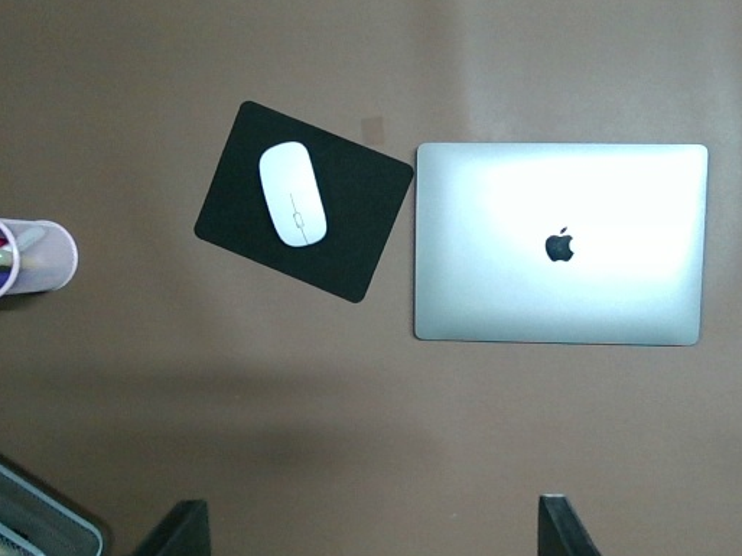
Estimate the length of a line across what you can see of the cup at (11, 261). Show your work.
Physical size ~ 7.9 cm
Edge pixels: (11, 220), (11, 293)
Size in the image = 293 - 220 = 73 px
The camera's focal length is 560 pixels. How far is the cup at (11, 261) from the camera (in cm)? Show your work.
Depth = focal length * physical size / size in the image = 560 * 7.9 / 73 = 60.6 cm
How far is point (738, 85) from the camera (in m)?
0.58
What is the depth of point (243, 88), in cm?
61.7
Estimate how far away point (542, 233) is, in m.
0.60
